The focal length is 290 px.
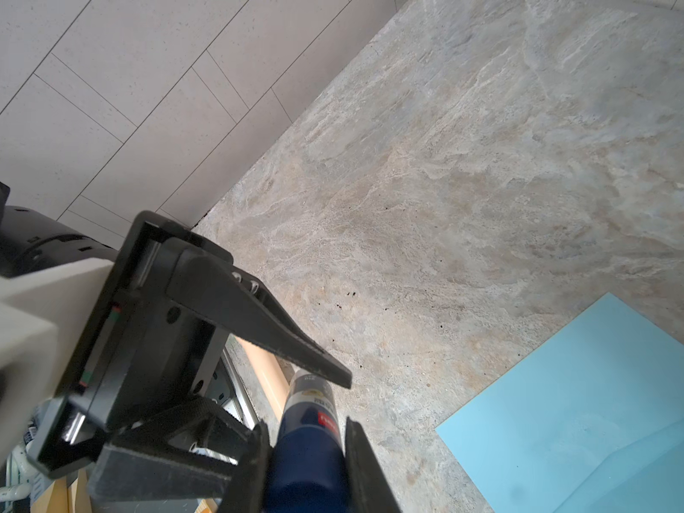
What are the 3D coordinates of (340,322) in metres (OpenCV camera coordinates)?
(-0.006, 0.090, 0.404)

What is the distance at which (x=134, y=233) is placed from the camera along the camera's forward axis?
0.106 m

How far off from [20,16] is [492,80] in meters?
0.646

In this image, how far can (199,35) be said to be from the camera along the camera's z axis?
0.481 m

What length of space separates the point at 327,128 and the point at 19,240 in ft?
1.632

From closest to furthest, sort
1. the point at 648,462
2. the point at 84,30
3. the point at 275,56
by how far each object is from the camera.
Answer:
the point at 648,462
the point at 84,30
the point at 275,56

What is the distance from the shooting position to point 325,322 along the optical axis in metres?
0.412

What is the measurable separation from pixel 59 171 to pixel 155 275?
1.861ft

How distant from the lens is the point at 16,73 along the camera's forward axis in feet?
1.210

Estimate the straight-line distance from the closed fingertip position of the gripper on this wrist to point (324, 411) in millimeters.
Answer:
13

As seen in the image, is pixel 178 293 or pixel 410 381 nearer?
pixel 178 293

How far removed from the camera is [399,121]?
1.643 feet

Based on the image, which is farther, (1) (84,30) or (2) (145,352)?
(1) (84,30)

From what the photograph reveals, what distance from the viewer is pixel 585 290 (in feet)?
1.083

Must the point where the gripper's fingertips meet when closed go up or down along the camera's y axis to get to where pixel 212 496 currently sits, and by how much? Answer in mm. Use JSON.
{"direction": "down", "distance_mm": 26}

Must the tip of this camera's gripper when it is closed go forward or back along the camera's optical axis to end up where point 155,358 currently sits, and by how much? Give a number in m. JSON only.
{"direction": "forward", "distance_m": 0.018}

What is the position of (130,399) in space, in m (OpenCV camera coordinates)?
(-0.083, 0.052, 0.100)

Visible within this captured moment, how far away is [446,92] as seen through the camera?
1.605ft

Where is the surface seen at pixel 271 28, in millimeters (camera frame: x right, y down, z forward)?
(-134, -386, 541)

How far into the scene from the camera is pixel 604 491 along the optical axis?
0.266 meters

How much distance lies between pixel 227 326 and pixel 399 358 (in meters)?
0.298

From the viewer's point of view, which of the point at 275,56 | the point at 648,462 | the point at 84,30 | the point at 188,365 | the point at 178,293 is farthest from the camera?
the point at 275,56

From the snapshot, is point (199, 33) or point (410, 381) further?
point (199, 33)

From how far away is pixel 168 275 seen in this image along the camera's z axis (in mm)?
100

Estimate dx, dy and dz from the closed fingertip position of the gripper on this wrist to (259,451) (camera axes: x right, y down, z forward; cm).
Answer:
(-1.1, -0.7, -1.7)

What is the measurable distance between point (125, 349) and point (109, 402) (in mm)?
18

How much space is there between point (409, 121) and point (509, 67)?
14.5cm
